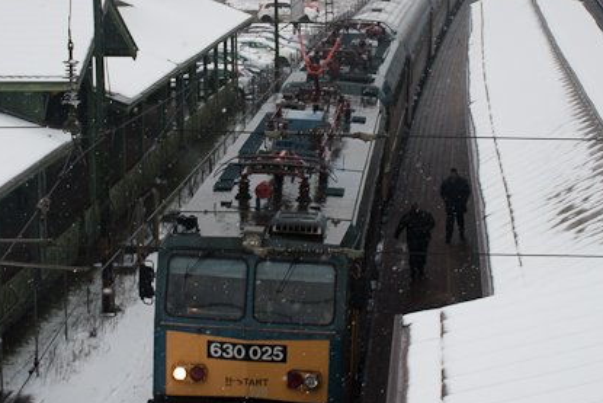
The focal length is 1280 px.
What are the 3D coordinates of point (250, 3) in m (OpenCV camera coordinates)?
(-2.50, -9.70, 62.70)

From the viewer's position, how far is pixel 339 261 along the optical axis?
12.7 m

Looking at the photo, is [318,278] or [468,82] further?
[468,82]

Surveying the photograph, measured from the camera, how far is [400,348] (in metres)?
12.2

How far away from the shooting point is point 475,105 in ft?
88.2

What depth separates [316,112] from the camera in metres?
17.7

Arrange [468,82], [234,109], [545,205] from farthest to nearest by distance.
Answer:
[234,109]
[468,82]
[545,205]

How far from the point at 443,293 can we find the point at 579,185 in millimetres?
3167

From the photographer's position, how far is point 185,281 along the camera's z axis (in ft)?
42.3

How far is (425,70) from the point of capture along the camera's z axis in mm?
36901

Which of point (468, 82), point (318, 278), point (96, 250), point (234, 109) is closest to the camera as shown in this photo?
point (318, 278)

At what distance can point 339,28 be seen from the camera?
2609 cm

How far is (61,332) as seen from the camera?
737 inches

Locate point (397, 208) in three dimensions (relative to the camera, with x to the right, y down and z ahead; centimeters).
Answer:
(187, 14, 2497)

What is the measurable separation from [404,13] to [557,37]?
4.18 metres

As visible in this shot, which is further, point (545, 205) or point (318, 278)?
point (545, 205)

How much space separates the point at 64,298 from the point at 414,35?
51.1 feet

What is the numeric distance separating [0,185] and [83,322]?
11.2 ft

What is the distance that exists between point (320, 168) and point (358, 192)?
1.67ft

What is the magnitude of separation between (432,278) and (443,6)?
29.4 m

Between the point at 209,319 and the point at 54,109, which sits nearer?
the point at 209,319

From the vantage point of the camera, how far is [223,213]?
1342 cm

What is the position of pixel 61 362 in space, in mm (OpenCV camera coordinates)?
(-3275, 2203, 17457)
